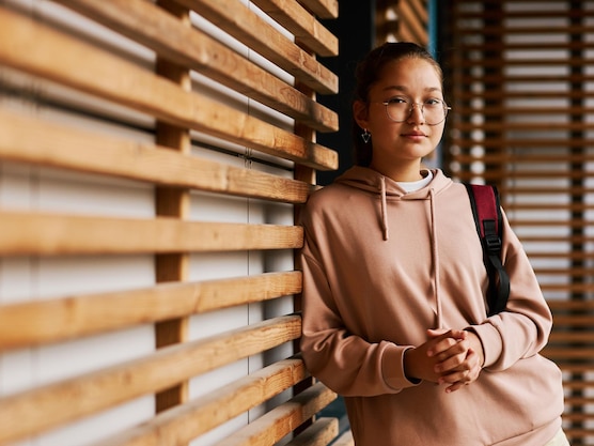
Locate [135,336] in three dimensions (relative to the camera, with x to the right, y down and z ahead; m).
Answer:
(-0.23, 0.16, 1.27)

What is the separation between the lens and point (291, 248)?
2.16 metres

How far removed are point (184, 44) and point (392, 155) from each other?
2.89 feet

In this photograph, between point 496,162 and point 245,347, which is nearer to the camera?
point 245,347

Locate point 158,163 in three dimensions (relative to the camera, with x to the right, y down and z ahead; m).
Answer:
(-0.18, -0.08, 1.19)

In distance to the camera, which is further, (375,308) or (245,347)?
(375,308)

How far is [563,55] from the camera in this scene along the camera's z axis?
17.8 feet

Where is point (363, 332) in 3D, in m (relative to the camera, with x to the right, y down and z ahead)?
(0.15, 0.24, 2.01)

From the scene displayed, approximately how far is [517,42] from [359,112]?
343cm

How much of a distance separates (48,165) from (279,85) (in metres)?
1.00

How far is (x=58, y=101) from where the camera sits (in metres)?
1.05

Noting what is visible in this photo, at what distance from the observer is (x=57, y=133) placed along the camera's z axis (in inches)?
36.4

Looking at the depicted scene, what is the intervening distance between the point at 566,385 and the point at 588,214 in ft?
3.32

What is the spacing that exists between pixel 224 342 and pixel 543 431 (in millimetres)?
918

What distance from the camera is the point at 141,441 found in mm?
1149

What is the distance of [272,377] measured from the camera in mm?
1800

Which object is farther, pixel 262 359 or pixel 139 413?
pixel 262 359

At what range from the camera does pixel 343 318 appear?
2017mm

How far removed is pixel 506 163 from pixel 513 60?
591mm

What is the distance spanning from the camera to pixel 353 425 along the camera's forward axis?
210 cm

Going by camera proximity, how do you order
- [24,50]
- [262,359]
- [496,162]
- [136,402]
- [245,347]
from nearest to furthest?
[24,50]
[136,402]
[245,347]
[262,359]
[496,162]

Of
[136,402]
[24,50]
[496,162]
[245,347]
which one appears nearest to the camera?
[24,50]

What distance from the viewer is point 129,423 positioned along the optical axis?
49.4 inches
